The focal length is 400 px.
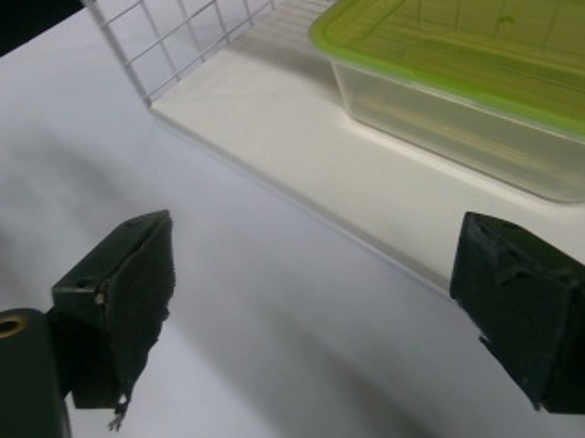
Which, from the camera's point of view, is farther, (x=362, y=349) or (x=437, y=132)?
(x=437, y=132)

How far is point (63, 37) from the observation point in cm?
38.0

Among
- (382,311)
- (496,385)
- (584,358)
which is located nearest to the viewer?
(584,358)

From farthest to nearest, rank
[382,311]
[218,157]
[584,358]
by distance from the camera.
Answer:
[218,157]
[382,311]
[584,358]

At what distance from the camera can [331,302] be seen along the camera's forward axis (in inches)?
7.07

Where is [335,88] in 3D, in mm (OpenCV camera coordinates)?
(26, -79, 243)

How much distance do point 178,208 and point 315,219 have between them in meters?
0.080

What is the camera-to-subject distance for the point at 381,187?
0.194 meters

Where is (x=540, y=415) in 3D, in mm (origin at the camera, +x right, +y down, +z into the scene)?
(87, 69, 143)

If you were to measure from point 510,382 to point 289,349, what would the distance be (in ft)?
0.278

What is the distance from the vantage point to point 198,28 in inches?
13.40

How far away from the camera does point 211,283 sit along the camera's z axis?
0.195 m

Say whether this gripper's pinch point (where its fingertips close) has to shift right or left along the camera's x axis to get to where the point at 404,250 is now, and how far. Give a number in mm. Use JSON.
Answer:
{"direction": "right", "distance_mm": 45}

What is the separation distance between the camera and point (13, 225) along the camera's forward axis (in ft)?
0.791

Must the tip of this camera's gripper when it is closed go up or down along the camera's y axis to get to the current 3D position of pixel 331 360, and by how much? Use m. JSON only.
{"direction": "down", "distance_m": 0.052}

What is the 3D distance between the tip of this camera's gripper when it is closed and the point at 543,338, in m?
0.060

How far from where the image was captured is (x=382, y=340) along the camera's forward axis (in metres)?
0.167

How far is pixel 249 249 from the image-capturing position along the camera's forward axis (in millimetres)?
204

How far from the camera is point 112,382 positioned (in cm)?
6.8

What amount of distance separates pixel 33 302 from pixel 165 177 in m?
0.100

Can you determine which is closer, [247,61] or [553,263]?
[553,263]

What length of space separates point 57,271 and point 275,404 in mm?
144

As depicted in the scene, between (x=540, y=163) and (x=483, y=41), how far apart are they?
0.117m

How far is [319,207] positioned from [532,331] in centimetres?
13.1

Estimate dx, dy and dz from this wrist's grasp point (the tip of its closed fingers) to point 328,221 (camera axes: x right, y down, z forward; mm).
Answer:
(14, -5, 89)

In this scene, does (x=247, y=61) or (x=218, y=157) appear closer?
(x=218, y=157)

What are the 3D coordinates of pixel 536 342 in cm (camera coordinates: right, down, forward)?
(4.3, 2.2, 7.2)
